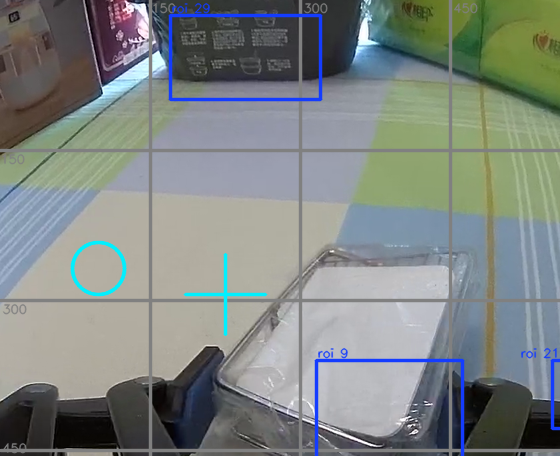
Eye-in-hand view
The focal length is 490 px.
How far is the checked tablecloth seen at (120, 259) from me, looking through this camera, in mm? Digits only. 230
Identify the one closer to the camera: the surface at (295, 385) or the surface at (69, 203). surface at (295, 385)
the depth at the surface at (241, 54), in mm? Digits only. 371
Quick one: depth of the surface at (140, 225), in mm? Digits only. 249
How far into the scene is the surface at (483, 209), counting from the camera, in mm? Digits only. 232
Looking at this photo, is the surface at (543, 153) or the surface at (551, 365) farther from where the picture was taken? surface at (543, 153)
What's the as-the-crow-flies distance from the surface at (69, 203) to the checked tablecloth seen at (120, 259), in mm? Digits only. 70
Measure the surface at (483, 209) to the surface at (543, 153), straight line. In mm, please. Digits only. 79
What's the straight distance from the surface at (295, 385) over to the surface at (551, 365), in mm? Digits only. 101
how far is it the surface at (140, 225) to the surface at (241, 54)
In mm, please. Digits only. 185
